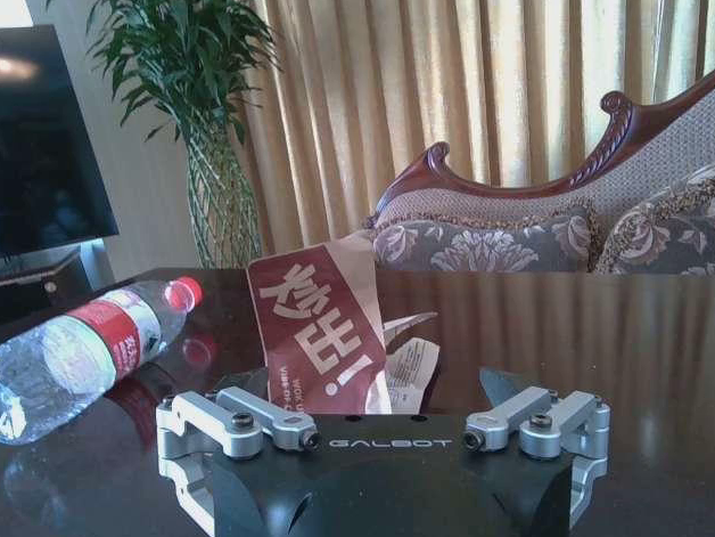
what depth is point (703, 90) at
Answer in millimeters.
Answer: around 1250mm
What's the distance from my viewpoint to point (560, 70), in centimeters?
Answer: around 181.9cm
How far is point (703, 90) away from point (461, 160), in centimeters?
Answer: around 99.6cm
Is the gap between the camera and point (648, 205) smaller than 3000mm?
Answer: yes
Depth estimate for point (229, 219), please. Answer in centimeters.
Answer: around 200.7cm
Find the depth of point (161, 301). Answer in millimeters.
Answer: around 376mm
